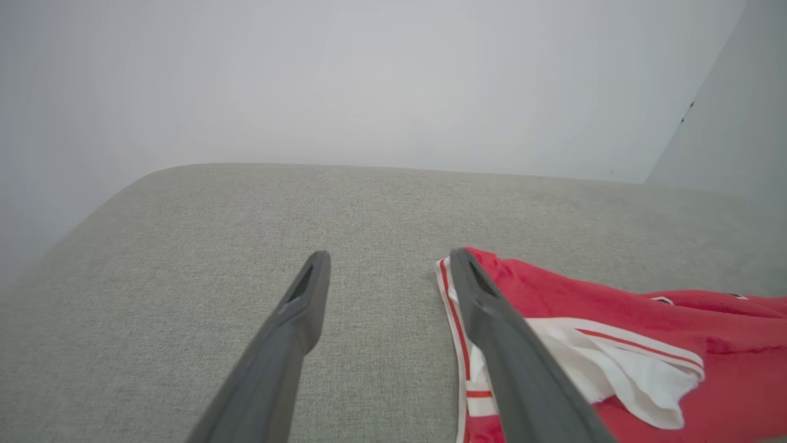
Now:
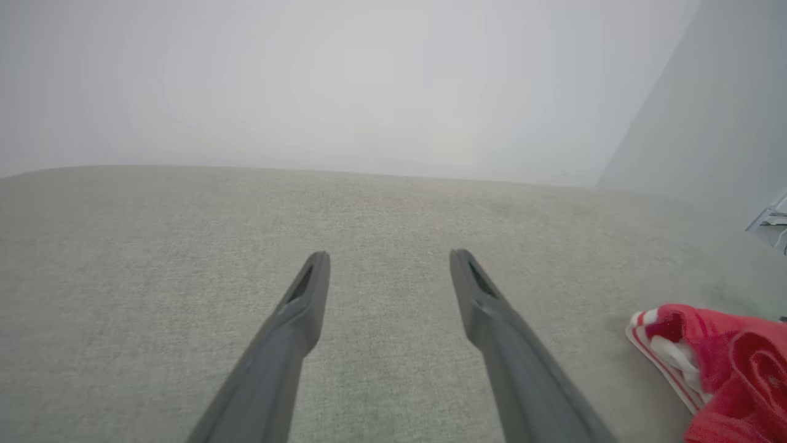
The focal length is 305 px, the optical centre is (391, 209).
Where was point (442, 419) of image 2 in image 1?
hidden
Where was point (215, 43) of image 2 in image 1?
[306, 68]
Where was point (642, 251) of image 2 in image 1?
[666, 232]
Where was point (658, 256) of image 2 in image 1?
[681, 236]
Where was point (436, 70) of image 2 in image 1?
[483, 80]
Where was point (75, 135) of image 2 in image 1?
[202, 141]
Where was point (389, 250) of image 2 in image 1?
[442, 220]
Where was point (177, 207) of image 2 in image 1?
[290, 189]
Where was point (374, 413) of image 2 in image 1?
[431, 310]
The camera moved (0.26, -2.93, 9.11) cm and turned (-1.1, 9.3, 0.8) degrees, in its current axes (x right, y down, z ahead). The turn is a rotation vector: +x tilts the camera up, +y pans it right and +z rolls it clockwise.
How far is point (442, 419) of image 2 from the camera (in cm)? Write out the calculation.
In image 1: hidden, so can't triangulate
Depth: about 15.7 cm
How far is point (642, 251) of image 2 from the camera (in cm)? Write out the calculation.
In image 1: (666, 232)
Lens distortion: too large to triangulate
Depth: about 32.2 cm
